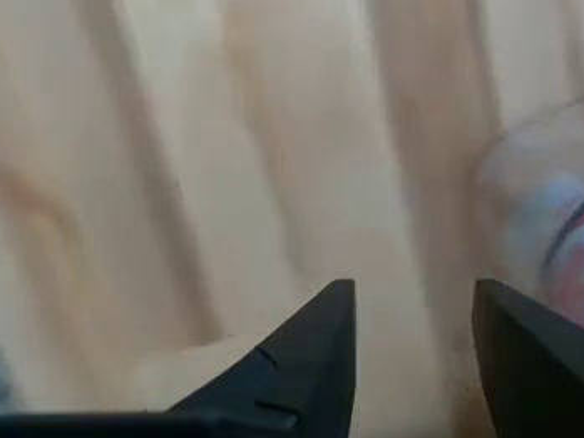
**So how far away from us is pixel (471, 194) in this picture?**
22.0 cm

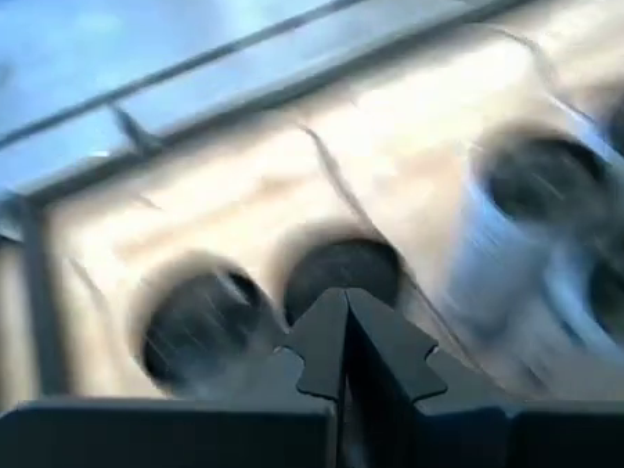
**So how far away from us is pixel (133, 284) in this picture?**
36.6 cm

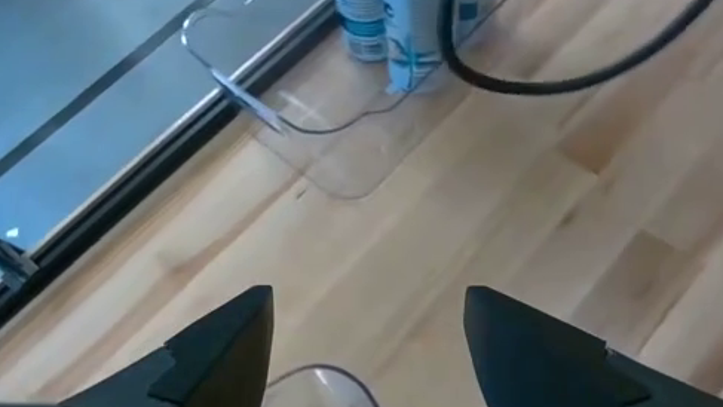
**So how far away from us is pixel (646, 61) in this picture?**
40.9 cm

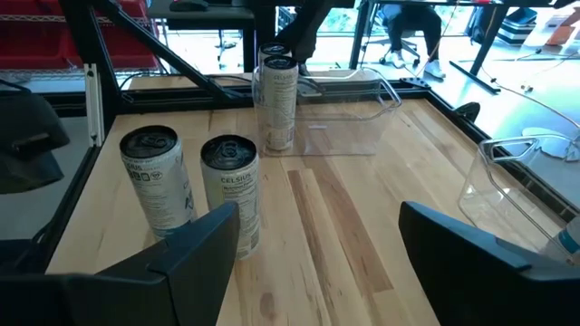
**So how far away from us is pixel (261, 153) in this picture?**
54.3 cm

